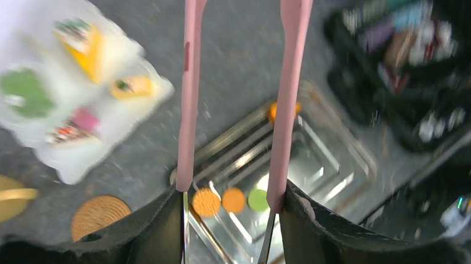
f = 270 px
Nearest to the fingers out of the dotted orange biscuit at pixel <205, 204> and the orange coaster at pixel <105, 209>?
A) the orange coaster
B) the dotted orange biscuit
B)
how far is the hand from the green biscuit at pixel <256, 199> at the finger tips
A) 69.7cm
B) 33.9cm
B)
